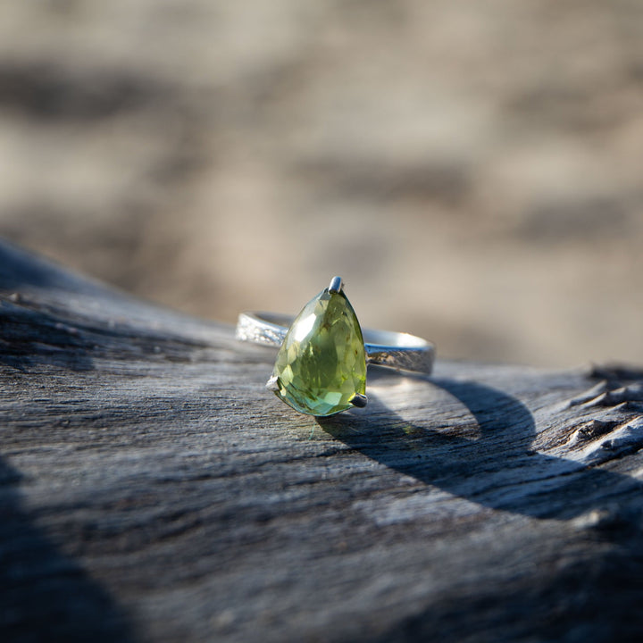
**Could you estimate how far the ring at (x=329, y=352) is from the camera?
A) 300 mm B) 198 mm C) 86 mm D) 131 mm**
C

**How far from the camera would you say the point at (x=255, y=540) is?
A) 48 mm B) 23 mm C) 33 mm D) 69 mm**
D

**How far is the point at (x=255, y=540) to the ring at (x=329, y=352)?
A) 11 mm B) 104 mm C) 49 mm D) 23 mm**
D

